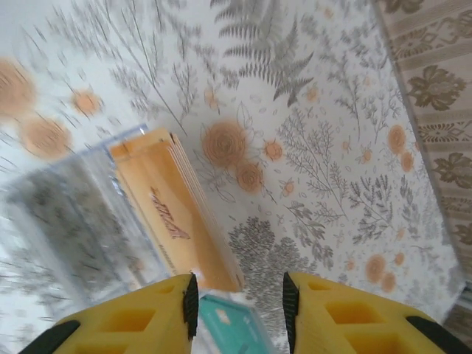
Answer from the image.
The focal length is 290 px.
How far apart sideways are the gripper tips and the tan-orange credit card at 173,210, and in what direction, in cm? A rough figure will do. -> Left: 3 cm
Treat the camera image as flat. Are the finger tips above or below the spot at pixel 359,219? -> Below
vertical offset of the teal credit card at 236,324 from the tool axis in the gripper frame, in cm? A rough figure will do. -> Down: 8 cm
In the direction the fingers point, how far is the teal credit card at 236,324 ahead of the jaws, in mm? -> 47 mm
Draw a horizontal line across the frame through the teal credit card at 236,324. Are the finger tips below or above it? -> Above
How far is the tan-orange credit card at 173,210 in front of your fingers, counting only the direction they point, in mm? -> 57 mm
